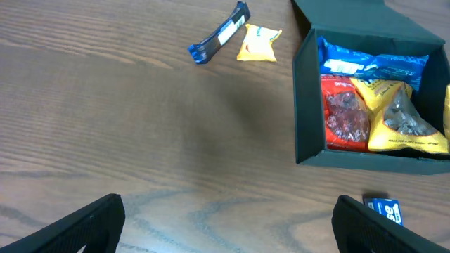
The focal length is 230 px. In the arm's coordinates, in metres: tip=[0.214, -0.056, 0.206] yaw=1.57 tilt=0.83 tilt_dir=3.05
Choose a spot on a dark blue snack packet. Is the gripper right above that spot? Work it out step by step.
Dark blue snack packet: at (202, 50)
Going straight down, the gripper lands at: (207, 212)
Error right in the image ≈ -0.019 m
Error up in the image ≈ 0.235 m
Image right, in the arm's axes = (cos(yaw), sin(yaw)) = (cos(1.57), sin(1.57)) = (0.001, 1.000)
Image up, in the arm's axes = (-sin(yaw), cos(yaw)) = (-1.000, 0.001)
Move = error right * image right + error up * image up = -0.019 * (0.001, 1.000) + 0.235 * (-1.000, 0.001) = (-0.235, -0.019) m
New position = tip + move = (0.214, -0.056) + (-0.235, -0.019) = (-0.021, -0.075) m
Length of the move = sqrt((-0.235)^2 + (-0.019)^2) = 0.236 m
Lined up (within 0.02 m)? 0.236 >= 0.02, so no
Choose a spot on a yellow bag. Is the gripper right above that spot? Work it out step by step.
Yellow bag: at (377, 91)
Going straight down, the gripper lands at: (207, 212)
Error right in the image ≈ 0.243 m
Error up in the image ≈ 0.170 m
Image right, in the arm's axes = (cos(yaw), sin(yaw)) = (cos(1.57), sin(1.57)) = (0.001, 1.000)
Image up, in the arm's axes = (-sin(yaw), cos(yaw)) = (-1.000, 0.001)
Move = error right * image right + error up * image up = 0.243 * (0.001, 1.000) + 0.170 * (-1.000, 0.001) = (-0.170, 0.243) m
New position = tip + move = (0.214, -0.056) + (-0.170, 0.243) = (0.044, 0.187) m
Length of the move = sqrt((-0.170)^2 + 0.243^2) = 0.297 m
Lined up (within 0.02 m)? 0.297 >= 0.02, so no
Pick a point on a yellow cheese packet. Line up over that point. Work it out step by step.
Yellow cheese packet: at (256, 51)
Going straight down, the gripper lands at: (207, 212)
Error right in the image ≈ 0.068 m
Error up in the image ≈ 0.240 m
Image right, in the arm's axes = (cos(yaw), sin(yaw)) = (cos(1.57), sin(1.57)) = (0.001, 1.000)
Image up, in the arm's axes = (-sin(yaw), cos(yaw)) = (-1.000, 0.001)
Move = error right * image right + error up * image up = 0.068 * (0.001, 1.000) + 0.240 * (-1.000, 0.001) = (-0.240, 0.068) m
New position = tip + move = (0.214, -0.056) + (-0.240, 0.068) = (-0.026, 0.012) m
Length of the move = sqrt((-0.240)^2 + 0.068^2) = 0.249 m
Already lined up (within 0.02 m)? 0.249 >= 0.02, so no
